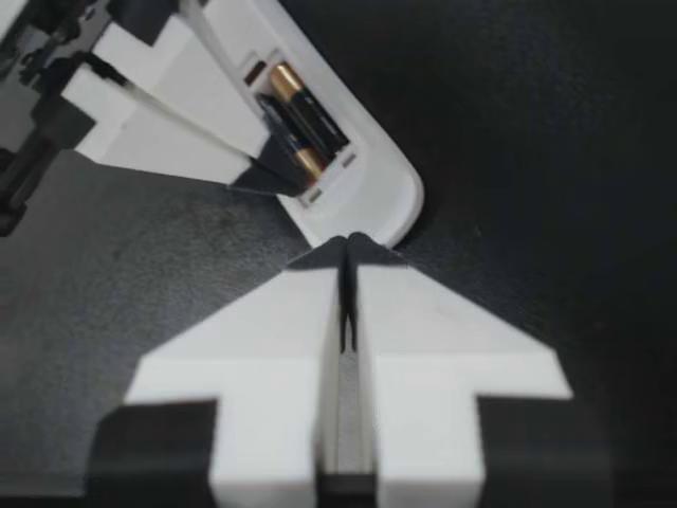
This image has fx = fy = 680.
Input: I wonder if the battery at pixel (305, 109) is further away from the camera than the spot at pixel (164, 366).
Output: Yes.
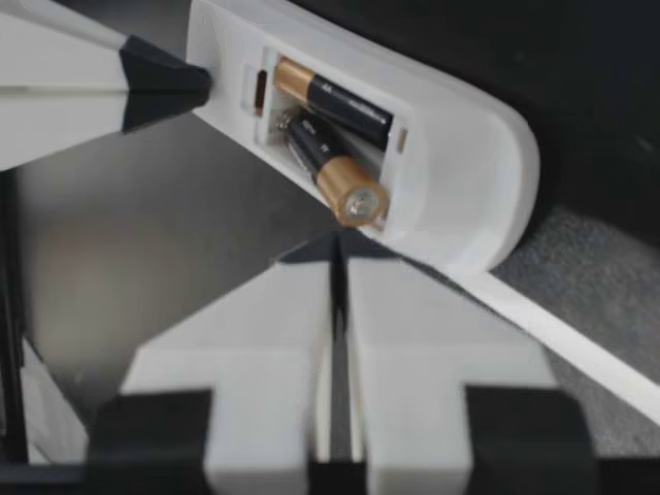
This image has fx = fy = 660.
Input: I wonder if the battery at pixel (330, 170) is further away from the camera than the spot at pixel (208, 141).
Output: No.
